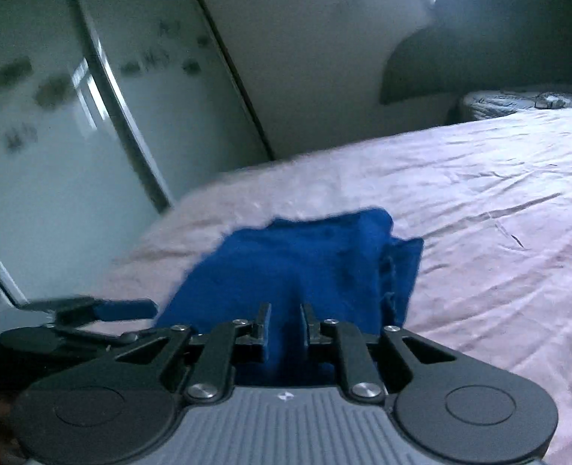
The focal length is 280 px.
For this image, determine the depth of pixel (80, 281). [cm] Depth: 76.6cm.
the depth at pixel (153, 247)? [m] Close to 0.538m.
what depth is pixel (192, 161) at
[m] Roughly 1.229m from the viewpoint.
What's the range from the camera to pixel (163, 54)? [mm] Around 1061mm.
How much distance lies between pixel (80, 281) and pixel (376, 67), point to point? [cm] approx 157.6cm
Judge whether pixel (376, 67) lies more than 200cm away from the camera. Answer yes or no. no
